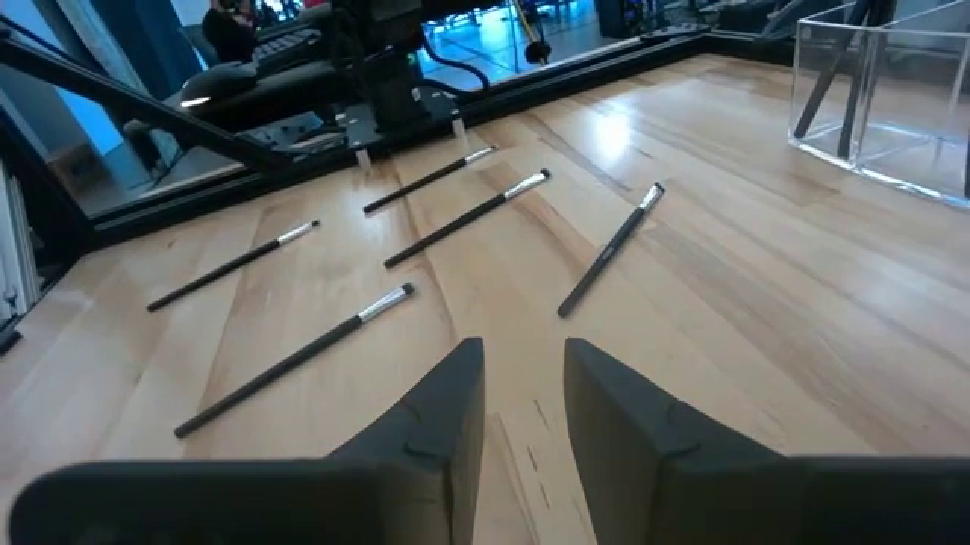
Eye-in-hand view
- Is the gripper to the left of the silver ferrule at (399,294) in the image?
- No
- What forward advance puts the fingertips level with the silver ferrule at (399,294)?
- Approximately 17.1 centimeters
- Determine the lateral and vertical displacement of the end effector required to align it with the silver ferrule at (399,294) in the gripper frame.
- 5.9 centimeters to the left, 5.7 centimeters down
